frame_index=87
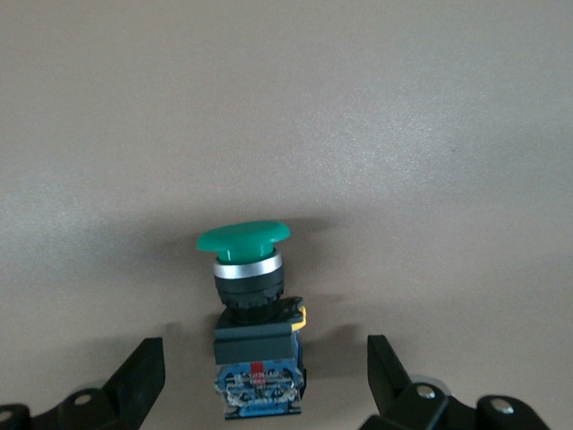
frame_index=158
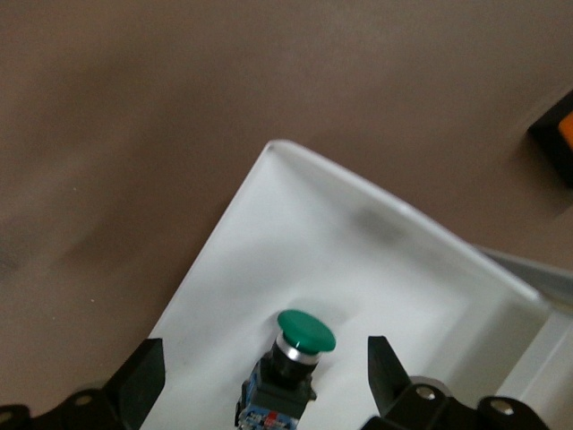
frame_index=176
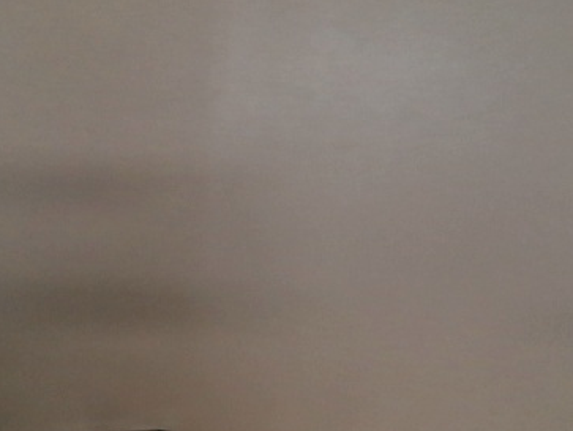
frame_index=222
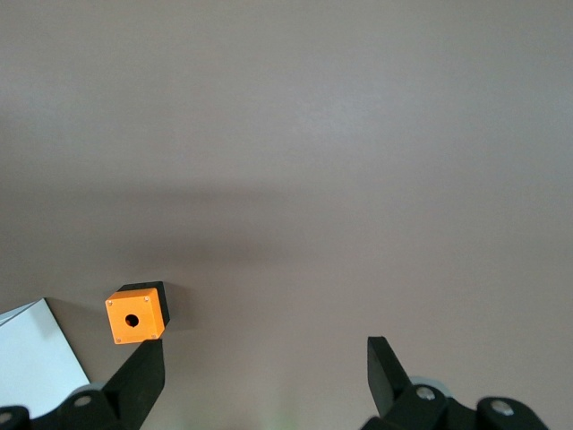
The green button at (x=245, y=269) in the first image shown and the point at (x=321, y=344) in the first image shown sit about 59 millimetres from each other.
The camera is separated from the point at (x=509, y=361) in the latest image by 647 millimetres.
